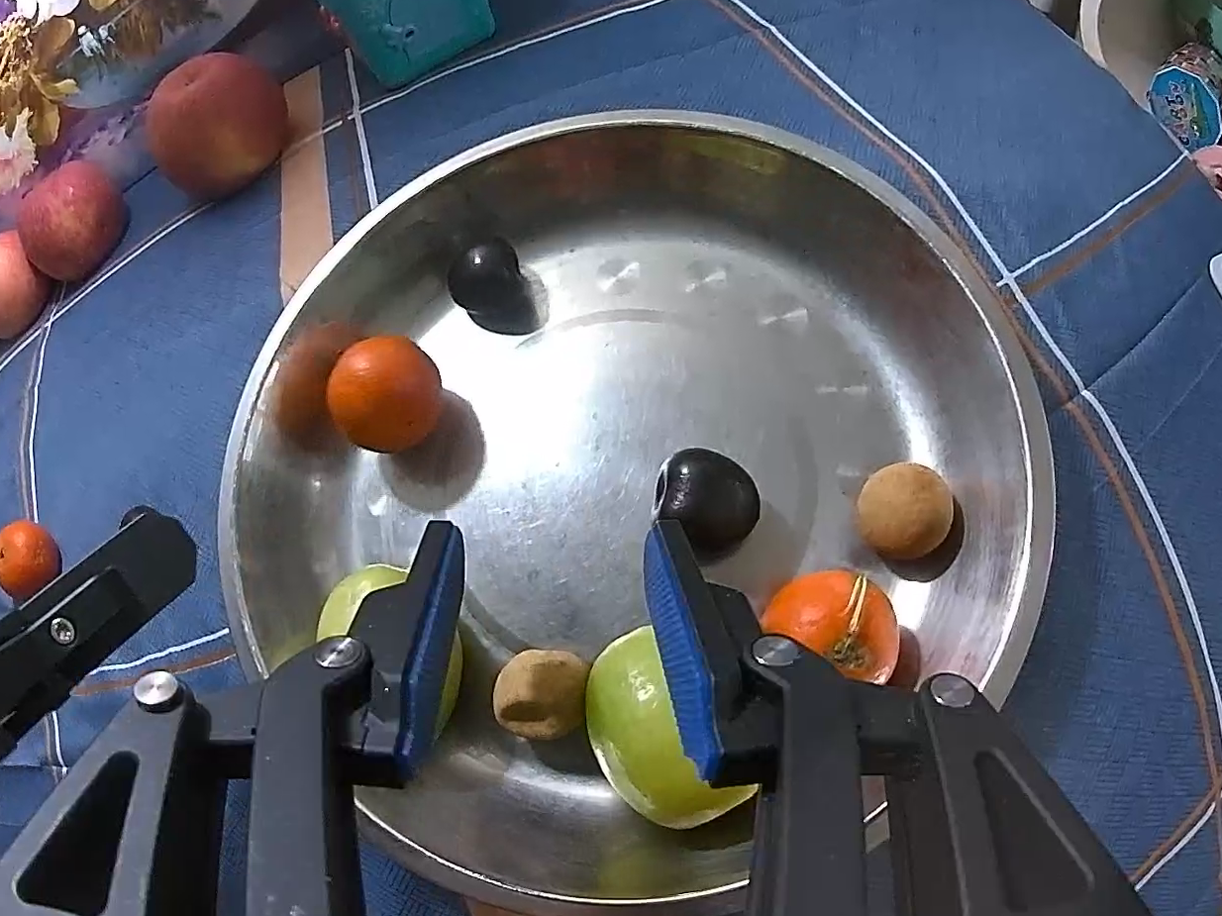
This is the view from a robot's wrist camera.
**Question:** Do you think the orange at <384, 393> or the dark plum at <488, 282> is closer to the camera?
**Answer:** the orange

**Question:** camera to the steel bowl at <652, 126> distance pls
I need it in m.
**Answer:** 0.189 m

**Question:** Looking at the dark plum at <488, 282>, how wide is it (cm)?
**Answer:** 2.6 cm

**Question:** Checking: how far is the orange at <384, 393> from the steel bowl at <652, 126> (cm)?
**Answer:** 12.2 cm

